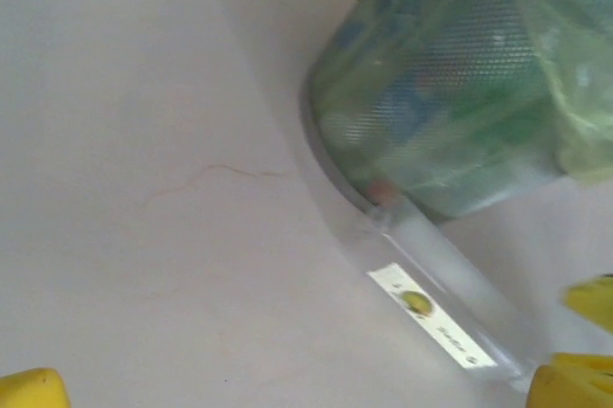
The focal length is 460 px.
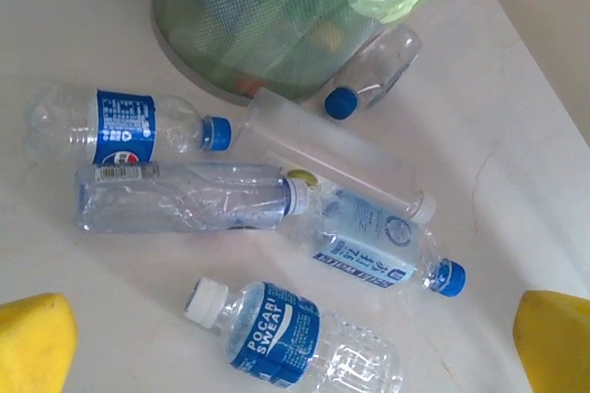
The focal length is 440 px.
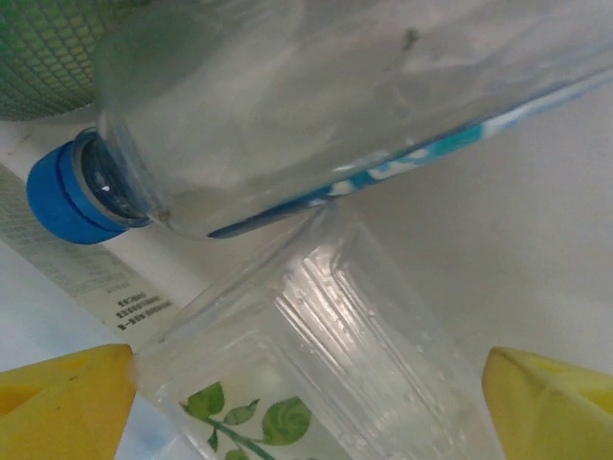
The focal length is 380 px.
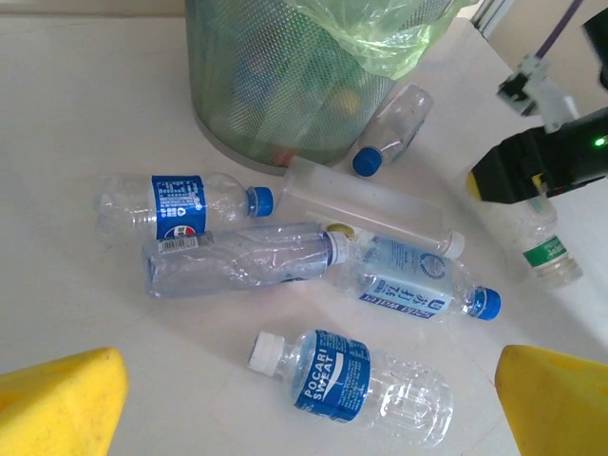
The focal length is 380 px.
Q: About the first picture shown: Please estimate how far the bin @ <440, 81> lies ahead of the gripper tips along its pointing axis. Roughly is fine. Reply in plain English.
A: The approach-axis offset between the TCP and the bin @ <440, 81> is 246 mm.
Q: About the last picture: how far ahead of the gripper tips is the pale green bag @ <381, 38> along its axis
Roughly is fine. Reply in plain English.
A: Ignoring sideways offset, the pale green bag @ <381, 38> is ahead of the fingertips along the tool axis by 226 mm.
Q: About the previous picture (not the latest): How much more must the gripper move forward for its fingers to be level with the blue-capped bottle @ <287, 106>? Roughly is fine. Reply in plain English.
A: The fingertips would draw level with the blue-capped bottle @ <287, 106> after a forward move of 9 mm.
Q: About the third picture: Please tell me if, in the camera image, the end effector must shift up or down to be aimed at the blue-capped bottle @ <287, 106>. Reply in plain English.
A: From the wrist cam's viewpoint, getting the tool on the blue-capped bottle @ <287, 106> means going up.
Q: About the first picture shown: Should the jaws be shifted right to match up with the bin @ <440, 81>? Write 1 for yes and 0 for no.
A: 1
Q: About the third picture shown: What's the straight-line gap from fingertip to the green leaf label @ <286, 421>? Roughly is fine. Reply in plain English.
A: The separation between the fingertips and the green leaf label @ <286, 421> measures 52 mm.
